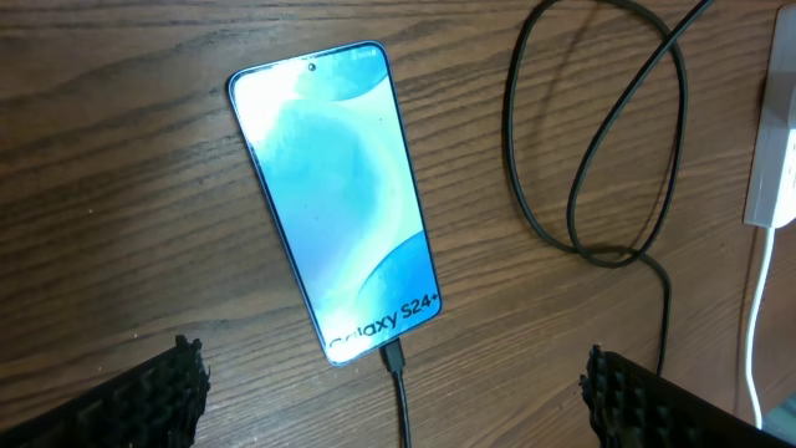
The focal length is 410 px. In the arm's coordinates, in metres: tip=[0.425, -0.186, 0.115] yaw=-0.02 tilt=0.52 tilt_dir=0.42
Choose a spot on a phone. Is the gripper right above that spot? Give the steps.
Phone: at (314, 100)
Where the gripper would land: (287, 242)
Offset right in the picture ≈ 0.015 m
Offset up in the picture ≈ 0.066 m
Picture right, in the arm's axes = (cos(yaw), sin(yaw)) = (cos(-0.02), sin(-0.02)) = (1.000, -0.020)
Picture up, in the arm's axes = (-sin(yaw), cos(yaw)) = (0.020, 1.000)
Move = offset right * picture right + offset up * picture up = 0.015 * (1.000, -0.020) + 0.066 * (0.020, 1.000) = (0.016, 0.066) m
Target = tip + move = (0.425, -0.186) + (0.016, 0.066) = (0.441, -0.120) m
Distance to move = sqrt(0.016^2 + 0.066^2) = 0.068 m
Lined up (within 0.02 m)? 0.068 >= 0.02, so no
